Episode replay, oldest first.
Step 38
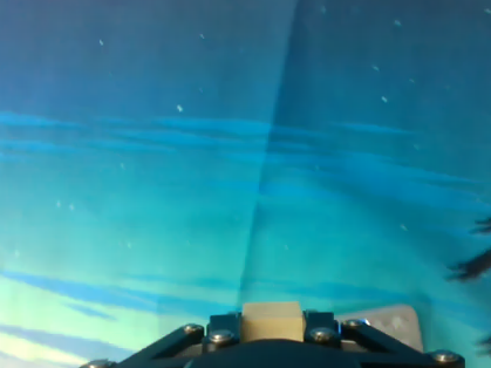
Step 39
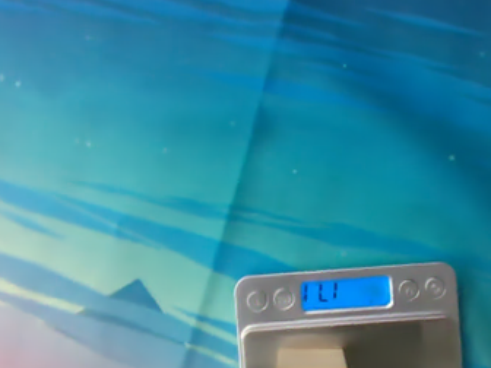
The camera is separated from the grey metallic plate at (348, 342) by 31cm.
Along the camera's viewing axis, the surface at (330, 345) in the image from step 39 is 31cm out.
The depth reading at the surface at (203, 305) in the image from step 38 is 34cm.
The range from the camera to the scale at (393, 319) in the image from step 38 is 33cm.
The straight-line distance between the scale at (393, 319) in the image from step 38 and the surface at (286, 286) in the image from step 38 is 7cm.
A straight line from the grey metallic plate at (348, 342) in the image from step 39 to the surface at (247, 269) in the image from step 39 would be 6cm long.
